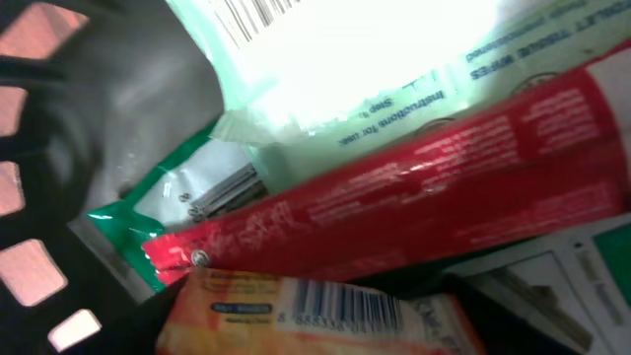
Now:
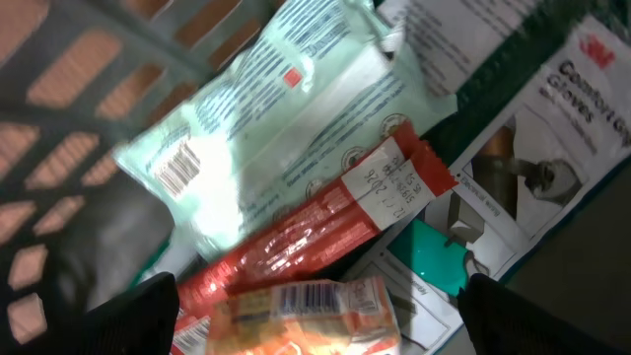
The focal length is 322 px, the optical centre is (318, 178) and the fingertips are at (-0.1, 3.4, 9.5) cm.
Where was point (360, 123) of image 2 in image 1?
out of view
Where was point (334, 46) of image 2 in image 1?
out of view
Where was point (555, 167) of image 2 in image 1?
out of view
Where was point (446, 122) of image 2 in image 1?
out of view
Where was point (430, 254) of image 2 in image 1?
out of view
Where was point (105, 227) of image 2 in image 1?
[120, 83]
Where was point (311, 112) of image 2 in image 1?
out of view
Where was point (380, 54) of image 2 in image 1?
out of view
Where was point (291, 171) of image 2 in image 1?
[494, 45]
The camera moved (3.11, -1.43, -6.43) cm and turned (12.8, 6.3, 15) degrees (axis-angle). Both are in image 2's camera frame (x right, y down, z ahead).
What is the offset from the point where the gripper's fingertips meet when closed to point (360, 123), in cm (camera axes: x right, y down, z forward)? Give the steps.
Match in image 1: out of view, so can't triangulate
Depth by eye ≈ 12.3 cm
Right of the camera = (x − centre x) × depth / focal length = (360 − 318) × 12.3 / 322 = 1.6 cm
Down from the camera = (y − centre y) × depth / focal length = (123 − 178) × 12.3 / 322 = -2.1 cm
Offset = (right, down, depth) − fingertips = (1.6, -2.1, 12.3) − (-0.1, 3.4, 9.5) = (1.7, -5.5, 2.8) cm
Would closing now pinch that exact spot? no
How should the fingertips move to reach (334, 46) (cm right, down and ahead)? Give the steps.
Match in image 1: out of view, so can't triangulate
Depth by eye ≈ 11.9 cm
Right of the camera = (x − centre x) × depth / focal length = (334 − 318) × 11.9 / 322 = 0.6 cm
Down from the camera = (y − centre y) × depth / focal length = (46 − 178) × 11.9 / 322 = -4.9 cm
Offset = (right, down, depth) − fingertips = (0.6, -4.9, 11.9) − (-0.1, 3.4, 9.5) = (0.7, -8.3, 2.4) cm
Would closing now pinch that exact spot? no
